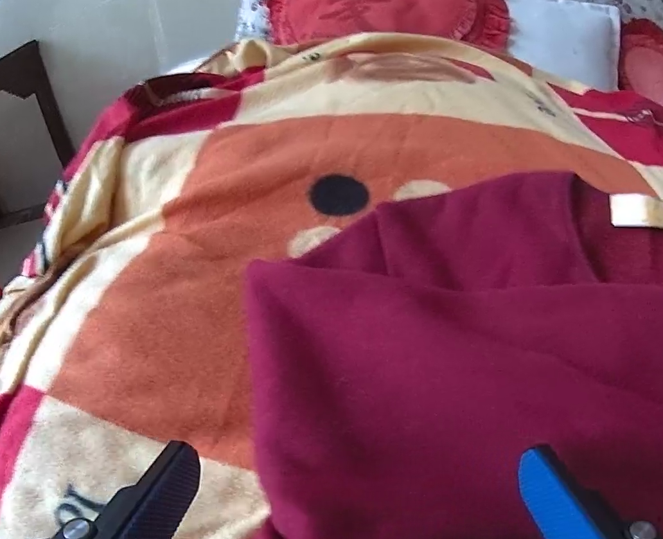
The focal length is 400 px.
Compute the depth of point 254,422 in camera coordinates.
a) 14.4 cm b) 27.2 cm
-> a
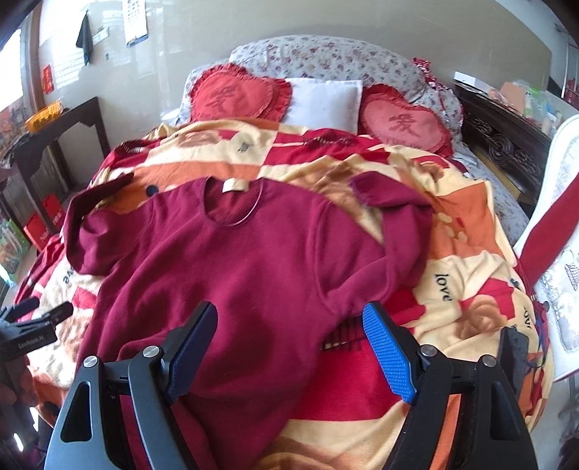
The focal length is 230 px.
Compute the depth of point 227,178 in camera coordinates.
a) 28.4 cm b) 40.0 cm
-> b
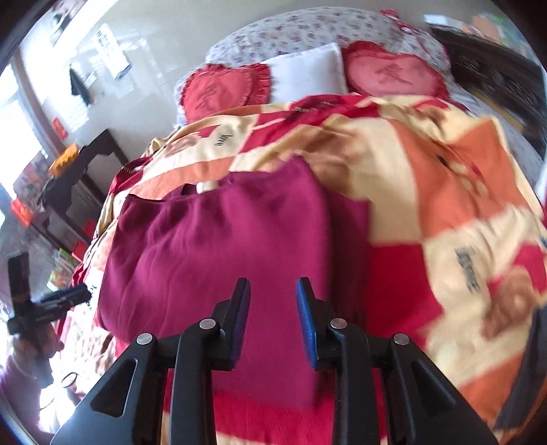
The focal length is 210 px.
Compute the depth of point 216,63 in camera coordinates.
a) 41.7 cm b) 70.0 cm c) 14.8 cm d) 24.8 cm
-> b
